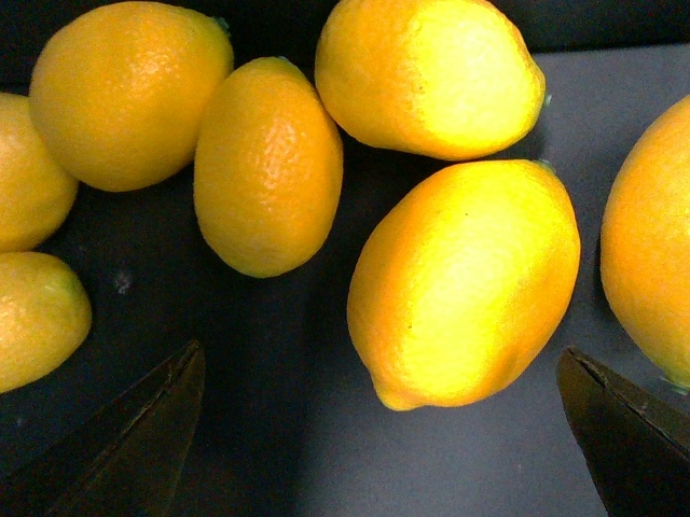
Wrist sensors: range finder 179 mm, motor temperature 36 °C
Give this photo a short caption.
Yellow lemons on a dark surface
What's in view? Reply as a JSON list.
["lemons", "dark surface", "gripper fingers"]
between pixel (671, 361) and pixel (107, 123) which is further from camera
pixel (107, 123)
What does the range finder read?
The range finder reads 179 mm.
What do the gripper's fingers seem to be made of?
They seem to be made of black plastic or rubber.
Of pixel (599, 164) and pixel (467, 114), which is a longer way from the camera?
pixel (599, 164)
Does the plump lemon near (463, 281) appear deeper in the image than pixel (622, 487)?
yes
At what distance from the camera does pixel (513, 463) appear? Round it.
16 cm
